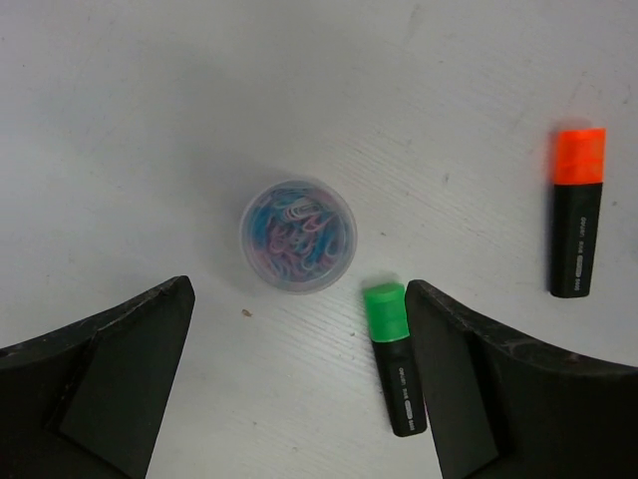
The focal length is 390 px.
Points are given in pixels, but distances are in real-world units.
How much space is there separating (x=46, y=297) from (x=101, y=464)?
201 millimetres

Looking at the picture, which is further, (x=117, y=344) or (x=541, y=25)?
(x=541, y=25)

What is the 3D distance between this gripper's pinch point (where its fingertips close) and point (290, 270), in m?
0.053

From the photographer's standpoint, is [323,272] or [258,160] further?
[258,160]

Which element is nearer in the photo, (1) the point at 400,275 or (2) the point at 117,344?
(2) the point at 117,344

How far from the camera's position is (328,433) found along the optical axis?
27.0 centimetres

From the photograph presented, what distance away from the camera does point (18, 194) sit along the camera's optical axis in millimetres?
237

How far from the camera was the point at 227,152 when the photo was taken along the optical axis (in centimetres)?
23.7

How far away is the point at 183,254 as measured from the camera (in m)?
0.246

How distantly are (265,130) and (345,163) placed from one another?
5.2 cm

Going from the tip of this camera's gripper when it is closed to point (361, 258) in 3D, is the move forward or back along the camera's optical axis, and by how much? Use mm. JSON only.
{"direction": "forward", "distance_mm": 100}

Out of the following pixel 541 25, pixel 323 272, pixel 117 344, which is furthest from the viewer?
pixel 541 25

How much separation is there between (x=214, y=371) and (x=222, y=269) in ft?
0.230

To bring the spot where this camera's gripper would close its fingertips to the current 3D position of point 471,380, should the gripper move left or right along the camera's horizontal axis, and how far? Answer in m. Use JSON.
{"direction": "right", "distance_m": 0.041}

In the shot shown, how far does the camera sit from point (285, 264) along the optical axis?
0.202m

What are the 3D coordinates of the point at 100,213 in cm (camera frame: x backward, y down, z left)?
(-24.1, -1.9, 13.1)

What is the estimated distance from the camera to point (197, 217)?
0.243m

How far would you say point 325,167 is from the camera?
0.240 metres

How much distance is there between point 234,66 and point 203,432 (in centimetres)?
23.9

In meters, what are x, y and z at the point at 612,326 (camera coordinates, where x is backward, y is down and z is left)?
(-0.263, 0.057, -0.205)

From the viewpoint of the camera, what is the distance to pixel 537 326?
10.28 inches

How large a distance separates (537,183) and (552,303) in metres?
0.082

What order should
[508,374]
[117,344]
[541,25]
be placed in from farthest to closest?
1. [541,25]
2. [117,344]
3. [508,374]

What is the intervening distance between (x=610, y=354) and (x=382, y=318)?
167 millimetres

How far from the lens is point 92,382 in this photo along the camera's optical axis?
3.33 inches

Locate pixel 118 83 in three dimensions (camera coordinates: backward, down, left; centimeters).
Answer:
(-22.8, -9.4, 11.4)

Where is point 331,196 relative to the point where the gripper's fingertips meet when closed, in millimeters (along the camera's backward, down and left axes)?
(-50, -41, -16)
